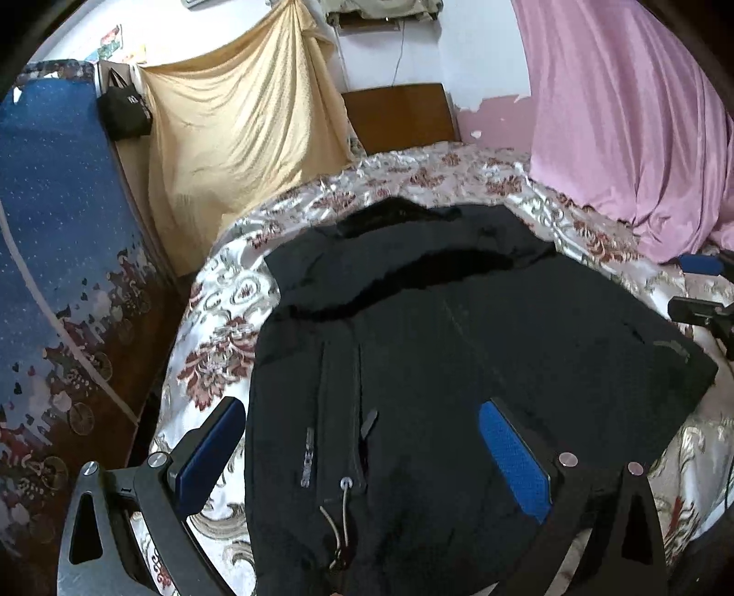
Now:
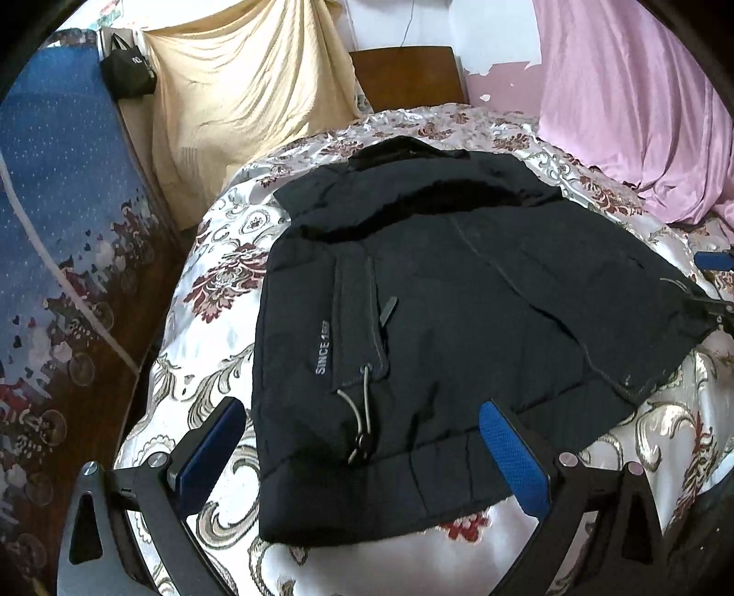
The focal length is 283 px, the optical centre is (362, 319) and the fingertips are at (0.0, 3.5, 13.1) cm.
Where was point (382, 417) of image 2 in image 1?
[359, 533]
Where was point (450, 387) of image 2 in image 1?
[420, 511]
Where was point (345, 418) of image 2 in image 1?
[326, 532]
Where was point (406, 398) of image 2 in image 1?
[381, 514]
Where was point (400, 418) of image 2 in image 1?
[375, 535]
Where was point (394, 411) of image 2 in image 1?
[370, 528]
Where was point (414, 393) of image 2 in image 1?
[389, 510]
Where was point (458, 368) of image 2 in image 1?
[430, 492]
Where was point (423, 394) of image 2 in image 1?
[397, 514]
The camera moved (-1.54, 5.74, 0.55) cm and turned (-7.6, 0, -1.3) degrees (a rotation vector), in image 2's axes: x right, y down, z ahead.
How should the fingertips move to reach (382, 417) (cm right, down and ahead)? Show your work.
Same point in image 1: (359, 533)
Lens distortion: too large to triangulate
Depth ≈ 14.5 cm
Right of the camera ≈ 1.1 cm
Down from the camera ≈ 5.2 cm
From the fingertips = (right, down, depth) - fingertips = (1.1, 5.2, 14.5) - (0.0, 3.5, 13.1) = (1.1, 1.7, 1.4) cm
Between the fingers? no
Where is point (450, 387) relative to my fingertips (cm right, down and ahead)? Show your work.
Same point in image 1: (420, 511)
Lens distortion: too large to triangulate
Depth ≈ 14.5 cm
Right of the camera ≈ 4.8 cm
Down from the camera ≈ 3.6 cm
From the fingertips = (right, down, depth) - fingertips = (4.8, 3.6, 14.5) - (0.0, 3.5, 13.1) = (4.8, 0.1, 1.4) cm
Between the fingers? maybe
